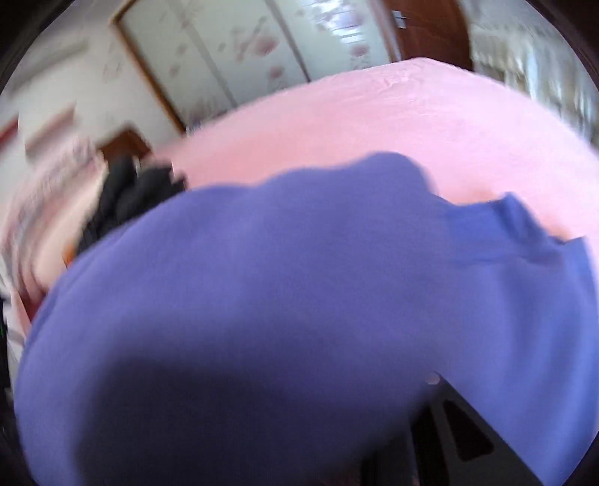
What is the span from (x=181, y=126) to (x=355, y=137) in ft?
7.109

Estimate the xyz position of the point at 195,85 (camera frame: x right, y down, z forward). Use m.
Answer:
(-0.919, -1.496, 1.397)

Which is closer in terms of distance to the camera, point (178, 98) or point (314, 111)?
point (314, 111)

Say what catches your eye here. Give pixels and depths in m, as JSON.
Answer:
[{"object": "pink bedspread", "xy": [374, 123], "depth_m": 0.306}]

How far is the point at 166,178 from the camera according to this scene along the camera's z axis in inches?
14.46

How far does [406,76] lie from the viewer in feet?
1.601

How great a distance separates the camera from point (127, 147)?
1.132m

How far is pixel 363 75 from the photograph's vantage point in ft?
2.120

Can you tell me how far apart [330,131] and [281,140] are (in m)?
0.105

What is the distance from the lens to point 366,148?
26.4 centimetres

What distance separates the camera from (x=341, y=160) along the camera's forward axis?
10.41 inches

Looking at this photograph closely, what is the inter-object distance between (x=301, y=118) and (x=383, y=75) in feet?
1.445

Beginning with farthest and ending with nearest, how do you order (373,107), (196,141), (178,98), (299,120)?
(178,98), (196,141), (299,120), (373,107)

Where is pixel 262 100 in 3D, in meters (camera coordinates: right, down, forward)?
(-0.198, -0.794, 0.940)

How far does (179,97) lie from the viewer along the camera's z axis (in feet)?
4.854

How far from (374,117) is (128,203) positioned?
0.444 meters

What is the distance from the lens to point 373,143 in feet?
0.876
